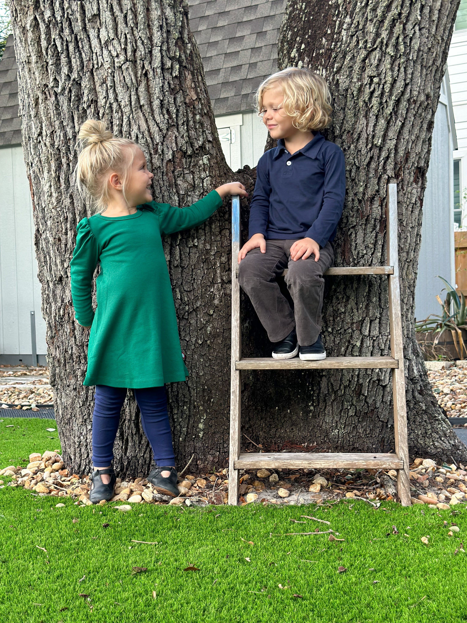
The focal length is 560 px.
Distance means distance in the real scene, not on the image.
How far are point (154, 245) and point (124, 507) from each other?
1168mm

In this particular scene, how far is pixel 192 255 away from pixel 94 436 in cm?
98

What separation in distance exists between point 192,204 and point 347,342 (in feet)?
3.32

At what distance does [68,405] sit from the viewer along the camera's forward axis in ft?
9.42

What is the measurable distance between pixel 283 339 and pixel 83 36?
168cm

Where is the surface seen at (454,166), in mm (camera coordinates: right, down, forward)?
(4365, -2858, 11000)

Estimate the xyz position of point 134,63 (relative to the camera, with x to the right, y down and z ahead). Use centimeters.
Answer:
(-46, -114, 257)

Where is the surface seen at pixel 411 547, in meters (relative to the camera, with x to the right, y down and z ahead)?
(0.64, 0.84, 2.00)

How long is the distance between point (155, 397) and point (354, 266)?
3.73ft

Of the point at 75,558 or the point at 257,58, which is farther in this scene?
the point at 257,58

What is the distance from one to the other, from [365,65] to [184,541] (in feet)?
7.35

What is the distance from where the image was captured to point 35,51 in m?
2.63

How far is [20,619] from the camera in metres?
1.62

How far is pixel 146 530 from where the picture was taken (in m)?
2.18

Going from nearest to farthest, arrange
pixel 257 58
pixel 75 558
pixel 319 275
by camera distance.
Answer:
pixel 75 558, pixel 319 275, pixel 257 58

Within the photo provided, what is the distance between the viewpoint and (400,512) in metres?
2.29

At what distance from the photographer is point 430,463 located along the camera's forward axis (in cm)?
277

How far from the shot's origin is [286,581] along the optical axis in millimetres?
1790

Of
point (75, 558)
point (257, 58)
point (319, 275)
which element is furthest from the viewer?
point (257, 58)

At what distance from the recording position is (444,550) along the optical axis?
1.96 metres

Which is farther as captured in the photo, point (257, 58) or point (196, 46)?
point (257, 58)

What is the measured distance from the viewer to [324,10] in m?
2.80
